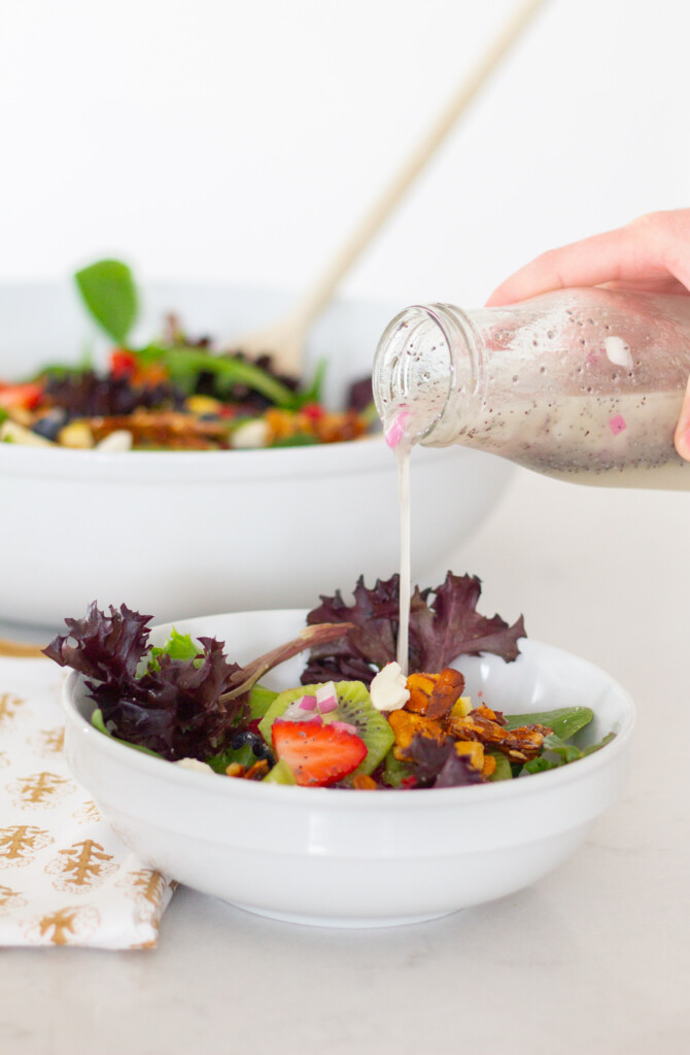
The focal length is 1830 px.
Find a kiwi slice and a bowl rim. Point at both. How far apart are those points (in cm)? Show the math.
Kiwi slice: pixel (344, 712), depth ≈ 61.3 cm
Bowl rim: pixel (345, 794), depth ≈ 52.0 cm
Difference in the image plane ≈ 1.4 cm
Depth difference = 61.3 - 52.0 = 9.3 cm
Distance = sqrt(difference in the image plane^2 + depth difference^2) = sqrt(1.4^2 + 9.3^2) = 9.4 cm
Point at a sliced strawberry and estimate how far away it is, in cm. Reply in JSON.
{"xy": [316, 751], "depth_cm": 57.5}
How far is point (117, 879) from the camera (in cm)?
57.8
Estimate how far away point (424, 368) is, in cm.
63.9
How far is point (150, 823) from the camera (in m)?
0.539
